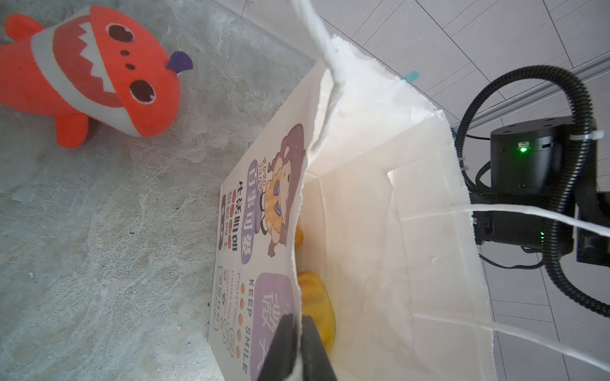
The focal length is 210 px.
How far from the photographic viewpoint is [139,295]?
0.259m

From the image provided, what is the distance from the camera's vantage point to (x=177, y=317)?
27.4 cm

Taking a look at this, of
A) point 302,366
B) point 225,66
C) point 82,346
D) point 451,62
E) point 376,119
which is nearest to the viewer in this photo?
point 302,366

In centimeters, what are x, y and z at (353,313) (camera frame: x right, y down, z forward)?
(6.1, 12.3, 24.0)

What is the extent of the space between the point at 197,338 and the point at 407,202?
0.302 m

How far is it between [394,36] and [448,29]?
0.120m

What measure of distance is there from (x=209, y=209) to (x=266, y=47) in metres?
0.344

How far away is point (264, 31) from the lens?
17.96 inches

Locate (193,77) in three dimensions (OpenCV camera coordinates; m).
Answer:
(-0.174, -0.184, 0.351)

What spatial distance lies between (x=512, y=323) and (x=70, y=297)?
1007mm

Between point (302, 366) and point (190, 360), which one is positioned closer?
point (302, 366)

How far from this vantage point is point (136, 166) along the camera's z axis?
283 millimetres

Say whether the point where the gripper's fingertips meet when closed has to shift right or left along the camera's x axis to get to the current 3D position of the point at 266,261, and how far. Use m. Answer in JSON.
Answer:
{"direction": "left", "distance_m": 0.019}

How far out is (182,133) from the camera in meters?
0.323

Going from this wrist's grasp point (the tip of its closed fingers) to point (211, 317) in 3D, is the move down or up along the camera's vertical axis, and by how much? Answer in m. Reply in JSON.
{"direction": "down", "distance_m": 0.096}

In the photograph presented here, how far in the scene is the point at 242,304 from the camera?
0.166 m

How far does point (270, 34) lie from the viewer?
18.27 inches

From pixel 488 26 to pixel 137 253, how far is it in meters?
0.809

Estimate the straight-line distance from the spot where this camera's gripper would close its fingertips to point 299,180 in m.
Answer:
0.059

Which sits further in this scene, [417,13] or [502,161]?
[417,13]

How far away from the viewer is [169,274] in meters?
0.279

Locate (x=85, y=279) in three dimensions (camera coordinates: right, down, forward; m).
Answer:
(-0.238, 0.086, 0.237)

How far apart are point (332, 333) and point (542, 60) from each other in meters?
0.817

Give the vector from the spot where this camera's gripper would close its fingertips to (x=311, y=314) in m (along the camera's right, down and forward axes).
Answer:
(0.016, 0.073, 0.147)

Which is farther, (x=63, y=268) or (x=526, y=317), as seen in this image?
(x=526, y=317)

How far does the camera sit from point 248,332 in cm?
14.4

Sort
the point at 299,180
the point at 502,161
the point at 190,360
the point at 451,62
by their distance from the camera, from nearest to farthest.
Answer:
the point at 299,180, the point at 502,161, the point at 190,360, the point at 451,62
